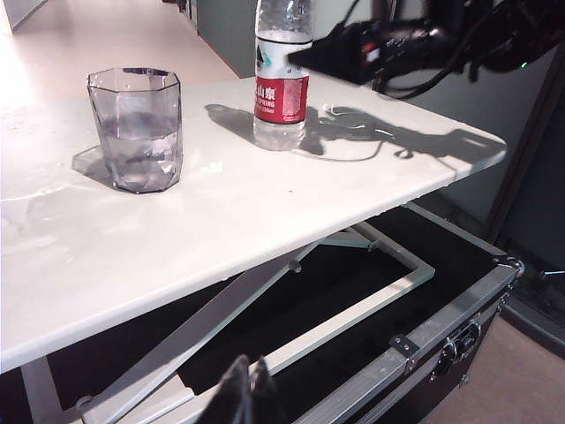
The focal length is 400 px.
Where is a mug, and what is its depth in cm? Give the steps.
Pixel: (135, 128)
Edge pixels: (132, 68), (139, 193)
Apparent span = sqrt((139 - 132)**2 + (193 - 68)**2) = 125 px
True span ~ 12.2 cm
Distance = focal length * true span / apparent span = 400 * 12.2 / 125 = 39.0 cm
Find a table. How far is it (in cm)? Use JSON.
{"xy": [266, 203], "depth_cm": 40.3}
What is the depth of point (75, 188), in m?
0.40
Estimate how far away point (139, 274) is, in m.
0.30
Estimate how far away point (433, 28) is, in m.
0.44
